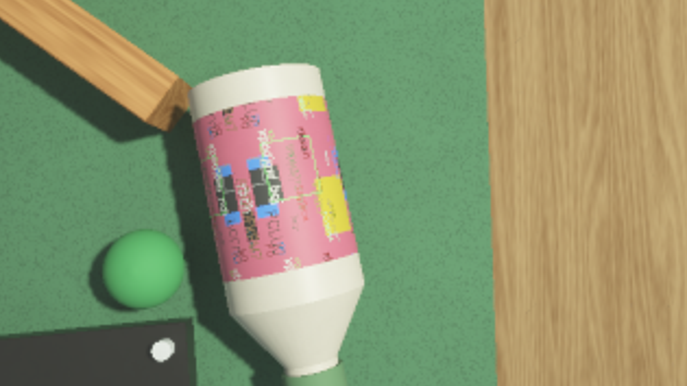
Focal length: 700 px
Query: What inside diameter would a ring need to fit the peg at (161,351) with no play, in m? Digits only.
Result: 0.01
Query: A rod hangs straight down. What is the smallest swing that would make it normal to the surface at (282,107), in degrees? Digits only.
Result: 24
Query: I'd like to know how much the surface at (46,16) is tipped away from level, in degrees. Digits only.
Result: 0
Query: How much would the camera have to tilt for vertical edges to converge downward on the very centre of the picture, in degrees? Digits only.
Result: 2
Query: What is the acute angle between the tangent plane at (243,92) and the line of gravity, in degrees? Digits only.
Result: 85
